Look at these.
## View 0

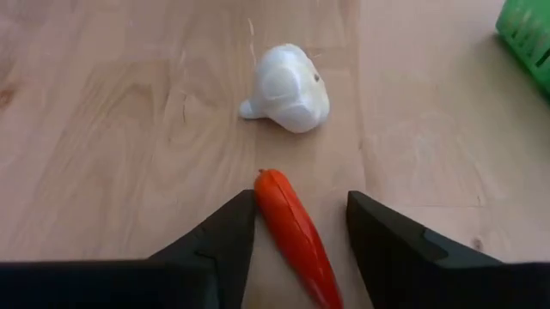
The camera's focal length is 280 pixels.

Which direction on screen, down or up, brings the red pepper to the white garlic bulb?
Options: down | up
up
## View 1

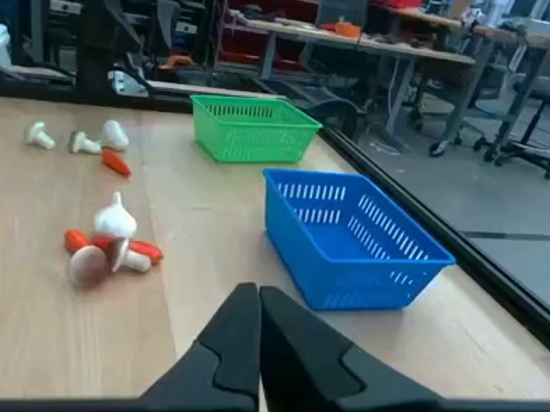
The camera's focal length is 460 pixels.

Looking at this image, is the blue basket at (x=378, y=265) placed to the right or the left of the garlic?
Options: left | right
right
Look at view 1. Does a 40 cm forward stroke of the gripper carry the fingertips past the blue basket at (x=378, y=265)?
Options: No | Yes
Yes
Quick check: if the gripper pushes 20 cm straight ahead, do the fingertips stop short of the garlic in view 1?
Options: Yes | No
Yes
